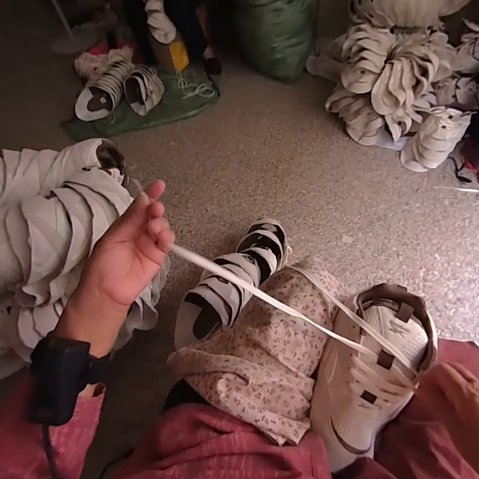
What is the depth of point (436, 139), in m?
1.081
